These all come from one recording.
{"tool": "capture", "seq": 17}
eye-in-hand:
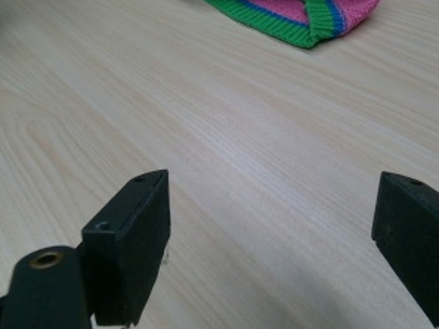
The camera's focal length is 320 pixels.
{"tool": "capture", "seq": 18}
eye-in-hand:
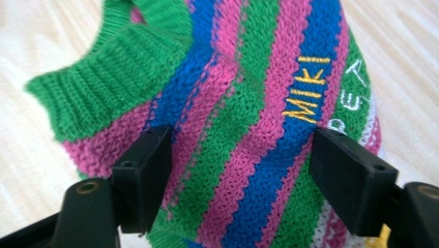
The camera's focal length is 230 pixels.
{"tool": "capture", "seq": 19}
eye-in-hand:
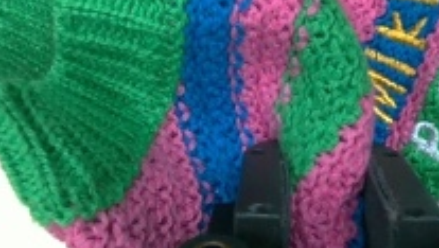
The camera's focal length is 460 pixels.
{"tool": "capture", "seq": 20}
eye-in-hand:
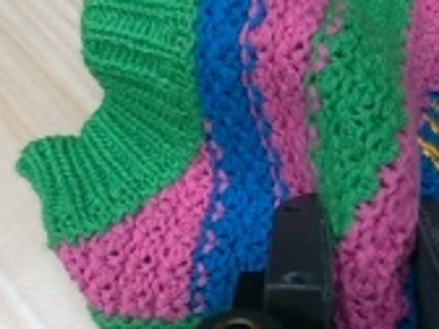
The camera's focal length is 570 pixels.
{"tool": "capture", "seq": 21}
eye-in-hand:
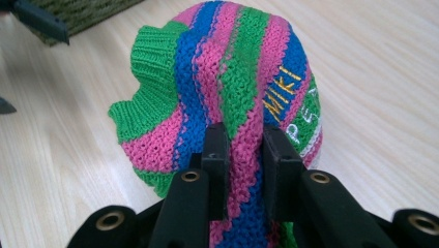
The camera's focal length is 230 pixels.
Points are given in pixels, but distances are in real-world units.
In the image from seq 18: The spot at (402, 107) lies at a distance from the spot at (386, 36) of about 4.0 cm.
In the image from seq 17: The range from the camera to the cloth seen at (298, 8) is 24.2 cm.
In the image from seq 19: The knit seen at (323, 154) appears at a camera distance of 8.6 cm.
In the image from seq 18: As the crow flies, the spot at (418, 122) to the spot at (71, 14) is 20.5 cm.
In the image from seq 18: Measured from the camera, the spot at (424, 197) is 5.5 cm away.
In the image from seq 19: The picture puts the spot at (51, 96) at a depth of 9.6 cm.
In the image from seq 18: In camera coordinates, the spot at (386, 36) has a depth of 12.3 cm.
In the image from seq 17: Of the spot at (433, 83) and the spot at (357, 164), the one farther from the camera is the spot at (433, 83).
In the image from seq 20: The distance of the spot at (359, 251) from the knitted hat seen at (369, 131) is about 1.9 cm.
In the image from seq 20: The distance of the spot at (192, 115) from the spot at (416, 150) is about 4.8 cm.
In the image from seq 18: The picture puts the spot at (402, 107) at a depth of 11.8 cm.
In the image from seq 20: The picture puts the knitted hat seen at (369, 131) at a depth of 8.8 cm.
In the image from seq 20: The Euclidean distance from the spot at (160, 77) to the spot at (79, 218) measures 4.1 cm.
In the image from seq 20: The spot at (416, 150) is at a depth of 9.0 cm.
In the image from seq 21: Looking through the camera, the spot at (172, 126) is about 11.9 cm away.
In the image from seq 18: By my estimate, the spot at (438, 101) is 11.7 cm from the camera.
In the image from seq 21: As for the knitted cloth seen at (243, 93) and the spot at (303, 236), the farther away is the knitted cloth seen at (243, 93).
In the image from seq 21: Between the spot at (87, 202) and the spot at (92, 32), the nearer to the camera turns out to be the spot at (87, 202).
